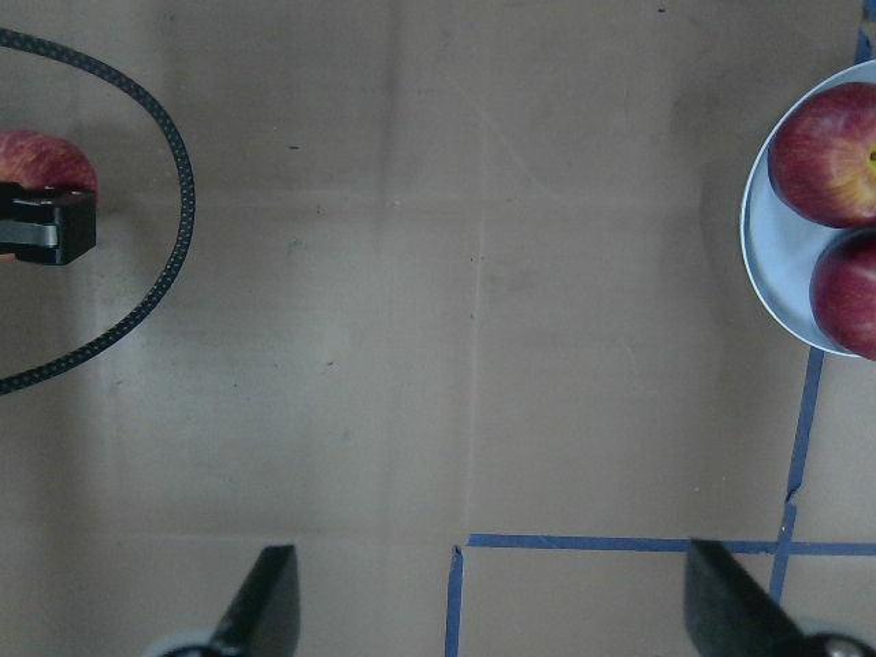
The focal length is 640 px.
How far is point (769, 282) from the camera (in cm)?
41.1
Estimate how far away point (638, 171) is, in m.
0.404
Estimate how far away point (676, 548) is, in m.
0.459
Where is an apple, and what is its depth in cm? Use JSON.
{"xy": [823, 147], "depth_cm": 33.5}
